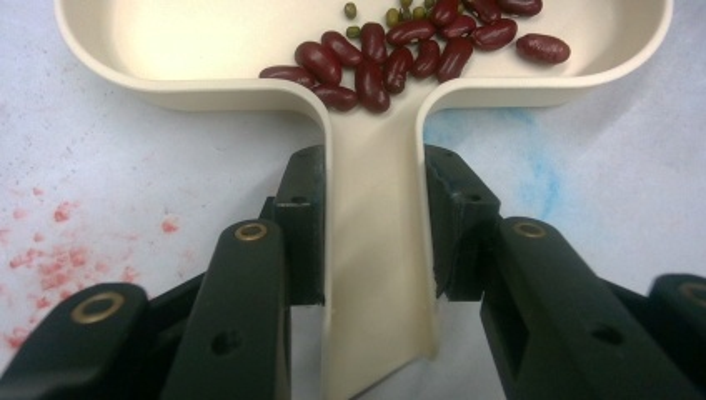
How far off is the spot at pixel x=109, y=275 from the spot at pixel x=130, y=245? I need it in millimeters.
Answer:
My estimate is 10 mm.
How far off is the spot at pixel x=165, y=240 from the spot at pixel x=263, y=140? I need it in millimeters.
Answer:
My estimate is 42 mm.
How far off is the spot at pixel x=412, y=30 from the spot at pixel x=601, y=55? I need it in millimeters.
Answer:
My estimate is 58 mm.
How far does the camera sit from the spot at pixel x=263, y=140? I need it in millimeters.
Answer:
Around 113 mm.
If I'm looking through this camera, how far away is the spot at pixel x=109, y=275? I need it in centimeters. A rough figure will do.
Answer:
Roughly 10 cm from the viewpoint.
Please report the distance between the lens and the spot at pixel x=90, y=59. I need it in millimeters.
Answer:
Close to 88 mm.
